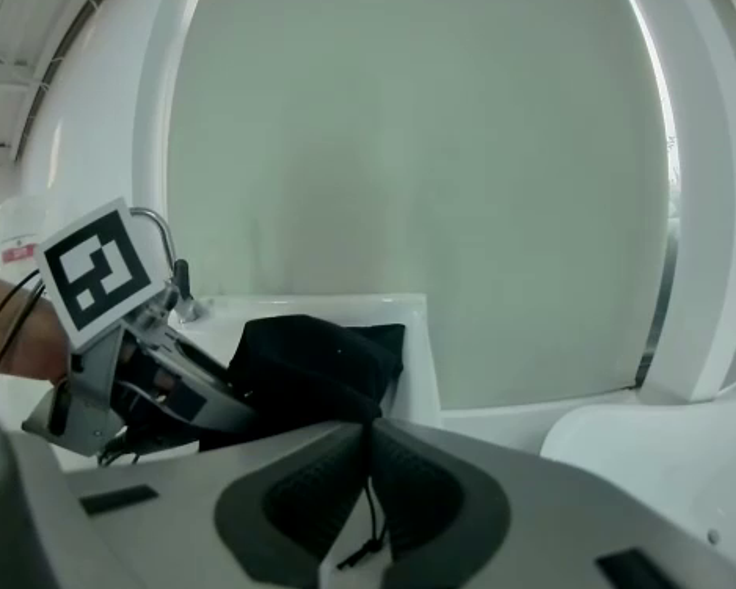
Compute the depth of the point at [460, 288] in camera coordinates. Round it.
54 cm
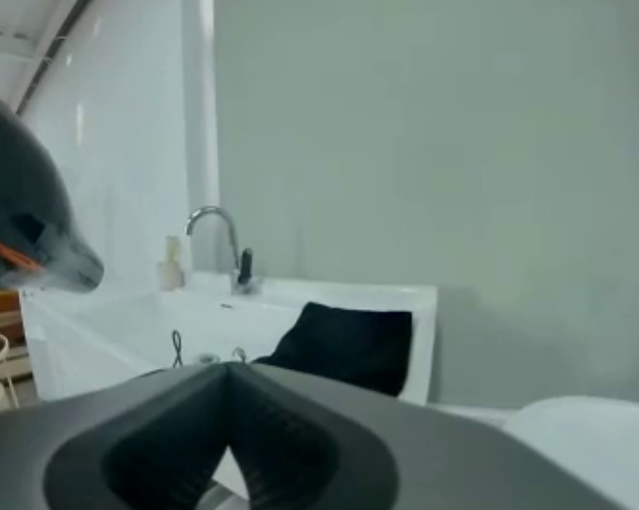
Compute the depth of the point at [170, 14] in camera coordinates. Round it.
88 cm
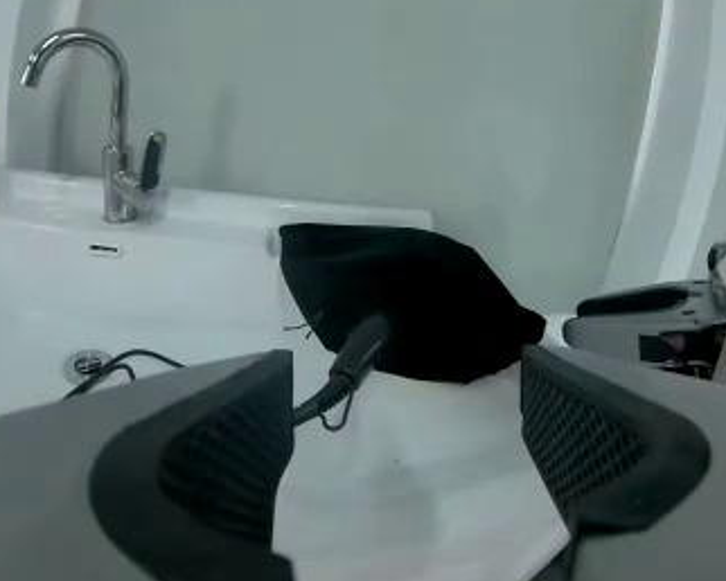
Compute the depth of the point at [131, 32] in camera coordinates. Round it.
47 cm
